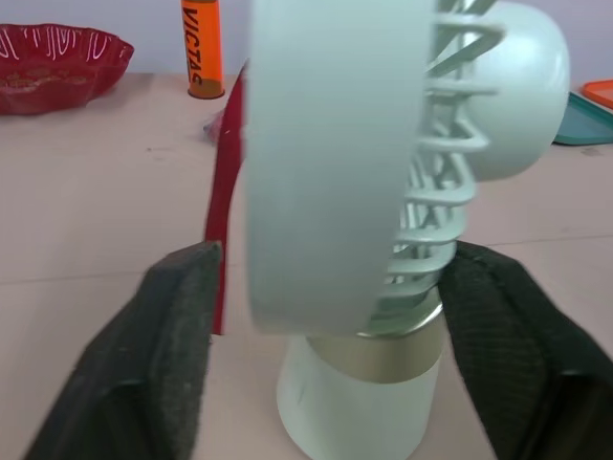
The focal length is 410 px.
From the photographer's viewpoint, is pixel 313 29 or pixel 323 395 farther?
pixel 323 395

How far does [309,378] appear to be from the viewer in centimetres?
17.6

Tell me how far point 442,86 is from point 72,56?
58.2 cm

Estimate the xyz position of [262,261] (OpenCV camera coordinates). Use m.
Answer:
(-0.008, 0.005, 0.070)

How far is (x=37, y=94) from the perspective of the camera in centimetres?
39.5

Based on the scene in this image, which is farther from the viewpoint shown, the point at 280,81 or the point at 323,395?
the point at 323,395

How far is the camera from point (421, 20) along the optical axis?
0.057 m

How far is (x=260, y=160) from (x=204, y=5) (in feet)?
1.512

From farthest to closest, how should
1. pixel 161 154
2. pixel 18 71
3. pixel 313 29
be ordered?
1. pixel 18 71
2. pixel 161 154
3. pixel 313 29

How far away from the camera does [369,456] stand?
182 millimetres

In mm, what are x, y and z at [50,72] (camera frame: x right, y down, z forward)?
(-254, -156, 401)

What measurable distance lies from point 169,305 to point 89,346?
0.044 ft

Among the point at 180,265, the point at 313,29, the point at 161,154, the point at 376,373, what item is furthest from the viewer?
the point at 161,154

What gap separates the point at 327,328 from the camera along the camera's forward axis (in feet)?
0.276

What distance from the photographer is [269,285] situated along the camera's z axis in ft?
0.241

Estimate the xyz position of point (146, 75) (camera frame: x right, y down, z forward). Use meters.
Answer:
(-0.220, -0.212, 0.558)

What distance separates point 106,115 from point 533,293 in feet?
1.587

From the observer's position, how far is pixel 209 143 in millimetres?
421

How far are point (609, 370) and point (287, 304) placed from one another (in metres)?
0.051

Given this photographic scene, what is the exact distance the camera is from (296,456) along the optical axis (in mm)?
191

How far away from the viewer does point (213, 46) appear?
46.7cm

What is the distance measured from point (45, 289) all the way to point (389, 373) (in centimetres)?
21.7

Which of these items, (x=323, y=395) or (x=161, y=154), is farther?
(x=161, y=154)
